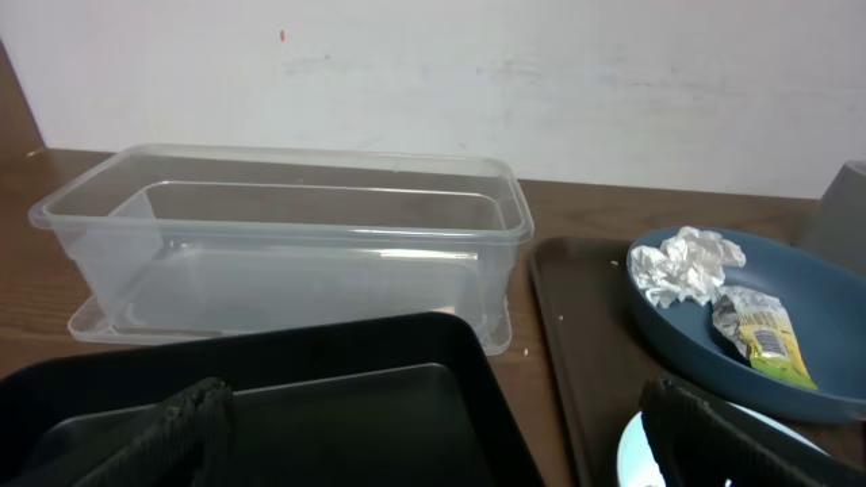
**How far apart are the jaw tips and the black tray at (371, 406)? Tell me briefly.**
Distance from the claw tips to the black tray at (371, 406) is estimated at 20.3cm.

